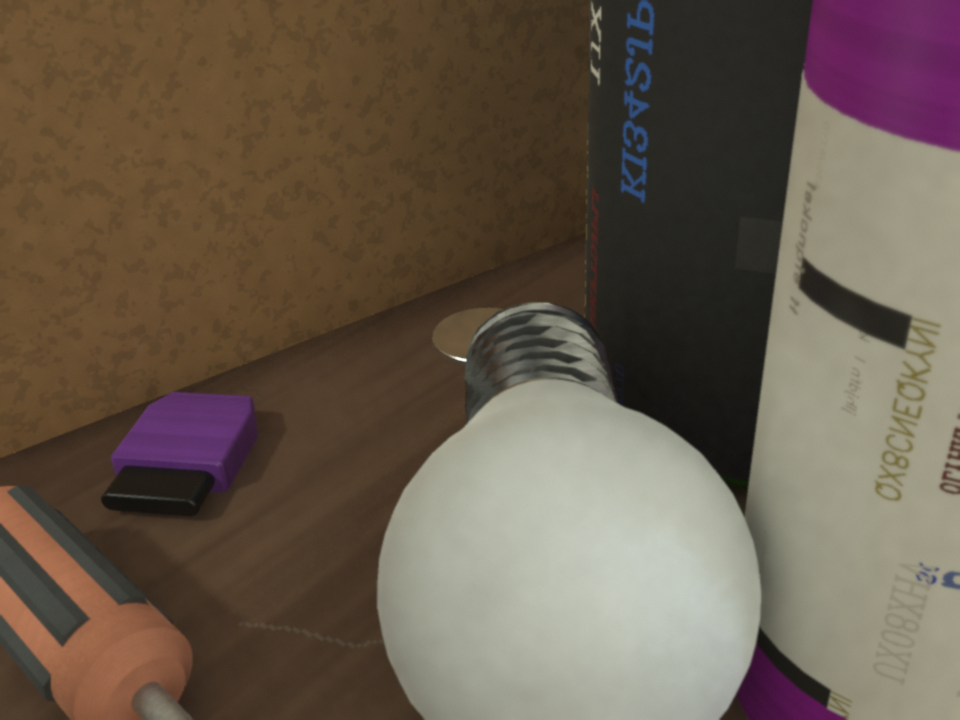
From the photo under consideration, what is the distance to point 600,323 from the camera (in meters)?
0.194

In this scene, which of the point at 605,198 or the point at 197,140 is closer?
the point at 605,198

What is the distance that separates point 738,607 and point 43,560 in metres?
0.103

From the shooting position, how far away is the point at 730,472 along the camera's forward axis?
0.184 meters

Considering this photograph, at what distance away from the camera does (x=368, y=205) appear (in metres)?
0.237

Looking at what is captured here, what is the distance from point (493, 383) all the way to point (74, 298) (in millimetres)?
94

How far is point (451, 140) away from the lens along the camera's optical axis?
244 millimetres

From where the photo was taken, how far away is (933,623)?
11.5 cm

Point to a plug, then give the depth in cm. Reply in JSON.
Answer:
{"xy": [181, 453], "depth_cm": 19.4}

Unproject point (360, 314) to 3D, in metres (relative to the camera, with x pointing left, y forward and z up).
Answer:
(0.029, 0.249, 0.011)

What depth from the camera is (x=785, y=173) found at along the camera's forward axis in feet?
0.499

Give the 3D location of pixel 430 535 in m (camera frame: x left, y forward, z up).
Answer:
(0.006, 0.121, -0.021)

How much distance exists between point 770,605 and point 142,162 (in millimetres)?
143

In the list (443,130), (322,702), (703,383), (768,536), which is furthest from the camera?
(443,130)

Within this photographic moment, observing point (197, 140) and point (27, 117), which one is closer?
point (27, 117)

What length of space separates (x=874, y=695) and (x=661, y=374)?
71 millimetres

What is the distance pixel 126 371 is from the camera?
8.54 inches

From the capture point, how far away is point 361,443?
0.678 ft
